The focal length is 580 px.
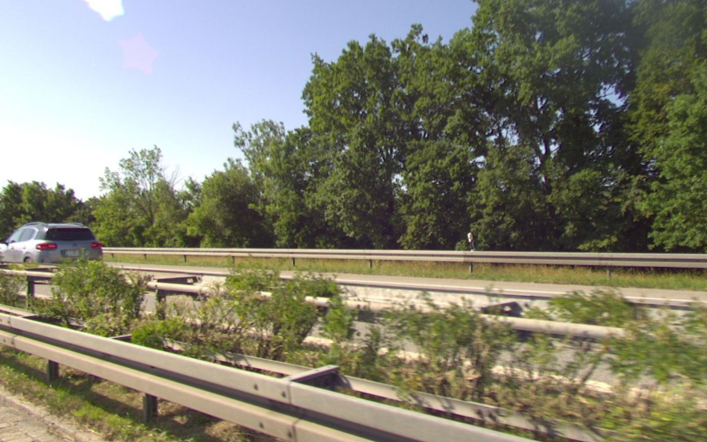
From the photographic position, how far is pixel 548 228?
42730mm

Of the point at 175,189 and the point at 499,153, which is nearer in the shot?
the point at 499,153

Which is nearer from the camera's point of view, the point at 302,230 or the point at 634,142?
the point at 634,142

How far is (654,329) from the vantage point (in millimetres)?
2699

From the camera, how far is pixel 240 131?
210 ft

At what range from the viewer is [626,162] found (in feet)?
118

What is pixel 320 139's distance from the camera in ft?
184

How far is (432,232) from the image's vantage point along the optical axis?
4600 centimetres

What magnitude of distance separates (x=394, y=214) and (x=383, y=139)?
595cm

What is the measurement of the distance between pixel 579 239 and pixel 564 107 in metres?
9.77

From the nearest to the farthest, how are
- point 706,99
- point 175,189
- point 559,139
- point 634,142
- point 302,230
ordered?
1. point 706,99
2. point 634,142
3. point 559,139
4. point 302,230
5. point 175,189

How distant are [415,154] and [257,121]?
24.0m

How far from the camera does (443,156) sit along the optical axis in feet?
142

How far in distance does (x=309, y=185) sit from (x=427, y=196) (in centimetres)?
1535

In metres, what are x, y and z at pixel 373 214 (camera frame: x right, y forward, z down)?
(1.39, 40.28, -0.44)

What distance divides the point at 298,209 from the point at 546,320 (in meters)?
49.9

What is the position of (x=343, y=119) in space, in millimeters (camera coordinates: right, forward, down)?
(-835, 48801, -8201)

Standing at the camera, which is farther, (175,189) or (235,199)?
(175,189)

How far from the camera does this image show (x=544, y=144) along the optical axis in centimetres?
4301

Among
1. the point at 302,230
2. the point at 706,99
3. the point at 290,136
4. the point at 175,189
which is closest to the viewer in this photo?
the point at 706,99

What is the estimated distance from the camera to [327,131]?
55924 millimetres

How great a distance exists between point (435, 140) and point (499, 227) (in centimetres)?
1480

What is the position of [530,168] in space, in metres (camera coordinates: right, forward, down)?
(11.91, 38.94, -3.39)
